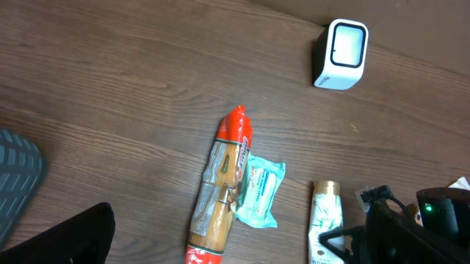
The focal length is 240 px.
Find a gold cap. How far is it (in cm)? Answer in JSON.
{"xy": [327, 187], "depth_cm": 44.9}
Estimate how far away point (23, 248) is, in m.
0.061
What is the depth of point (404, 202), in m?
0.511
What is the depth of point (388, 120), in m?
0.549
